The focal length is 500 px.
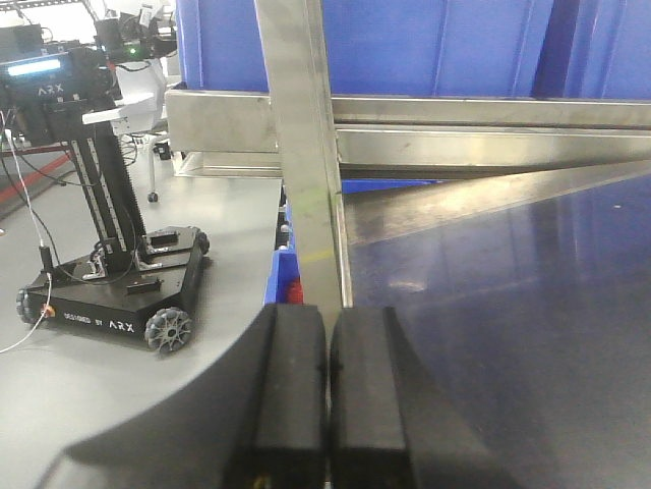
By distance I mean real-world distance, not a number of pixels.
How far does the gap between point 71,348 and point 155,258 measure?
17.79 inches

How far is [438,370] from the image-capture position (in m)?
0.298

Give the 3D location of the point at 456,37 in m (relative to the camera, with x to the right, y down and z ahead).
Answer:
(0.172, -0.222, 0.611)

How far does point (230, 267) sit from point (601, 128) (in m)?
1.697

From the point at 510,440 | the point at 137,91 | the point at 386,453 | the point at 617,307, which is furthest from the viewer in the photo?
the point at 137,91

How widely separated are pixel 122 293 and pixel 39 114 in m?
0.658

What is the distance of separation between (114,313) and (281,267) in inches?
27.10

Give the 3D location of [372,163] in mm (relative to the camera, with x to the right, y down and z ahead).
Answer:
(68, -67, 579)

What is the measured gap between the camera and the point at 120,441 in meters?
0.064

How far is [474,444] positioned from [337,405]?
22 mm

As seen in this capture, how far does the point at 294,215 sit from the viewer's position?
1.930 ft

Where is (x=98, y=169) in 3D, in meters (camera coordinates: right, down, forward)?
(-0.690, -0.169, 1.634)

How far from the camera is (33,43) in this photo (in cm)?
129.2

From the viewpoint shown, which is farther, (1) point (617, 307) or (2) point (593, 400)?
(1) point (617, 307)

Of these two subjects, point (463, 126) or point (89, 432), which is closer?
point (463, 126)

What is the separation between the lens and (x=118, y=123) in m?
1.465

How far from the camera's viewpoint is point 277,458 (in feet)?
0.242

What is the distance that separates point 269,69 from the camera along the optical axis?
0.524m

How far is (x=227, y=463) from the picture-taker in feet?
0.204

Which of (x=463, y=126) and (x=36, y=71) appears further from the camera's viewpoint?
(x=36, y=71)

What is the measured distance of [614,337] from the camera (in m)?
0.310

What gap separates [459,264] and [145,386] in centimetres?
130.9

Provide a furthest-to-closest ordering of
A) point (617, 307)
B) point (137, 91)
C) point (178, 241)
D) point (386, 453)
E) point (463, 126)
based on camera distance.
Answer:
point (178, 241) → point (137, 91) → point (463, 126) → point (617, 307) → point (386, 453)
